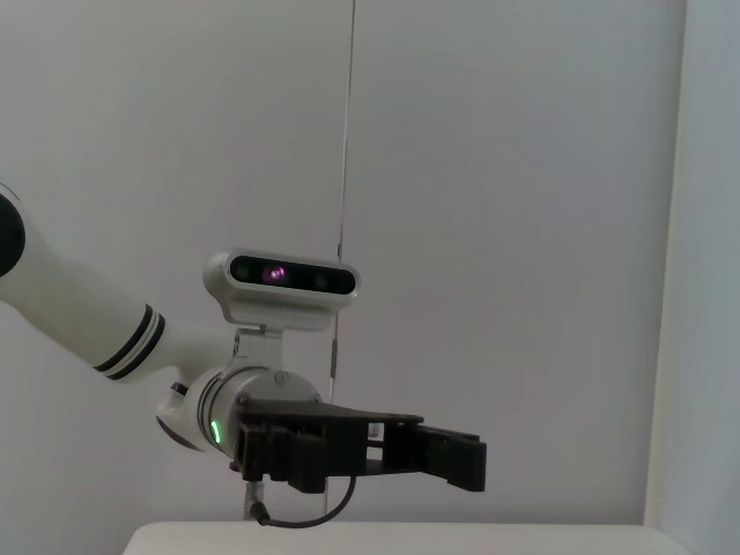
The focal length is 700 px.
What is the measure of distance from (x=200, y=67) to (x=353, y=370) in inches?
13.94

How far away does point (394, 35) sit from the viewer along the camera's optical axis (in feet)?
2.430

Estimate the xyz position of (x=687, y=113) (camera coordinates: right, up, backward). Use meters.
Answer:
(0.331, 0.177, -0.756)

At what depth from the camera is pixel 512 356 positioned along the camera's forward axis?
31.14 inches

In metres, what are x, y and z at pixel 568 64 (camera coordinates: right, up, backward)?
(0.208, 0.236, -0.772)

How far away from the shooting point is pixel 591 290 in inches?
31.39

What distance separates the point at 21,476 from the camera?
2.351ft

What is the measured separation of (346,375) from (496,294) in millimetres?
190

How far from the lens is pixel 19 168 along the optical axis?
27.48 inches

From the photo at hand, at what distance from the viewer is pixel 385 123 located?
748 mm

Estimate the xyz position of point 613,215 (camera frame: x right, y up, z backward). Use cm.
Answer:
(26.6, 7.2, -79.4)

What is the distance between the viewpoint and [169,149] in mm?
720

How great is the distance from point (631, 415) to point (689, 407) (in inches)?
3.45

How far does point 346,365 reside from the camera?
76.3 cm

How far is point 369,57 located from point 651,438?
52.8 cm

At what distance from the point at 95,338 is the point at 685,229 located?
1.972 ft

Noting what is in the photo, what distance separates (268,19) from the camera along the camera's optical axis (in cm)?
72.2

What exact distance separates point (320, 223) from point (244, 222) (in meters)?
0.080
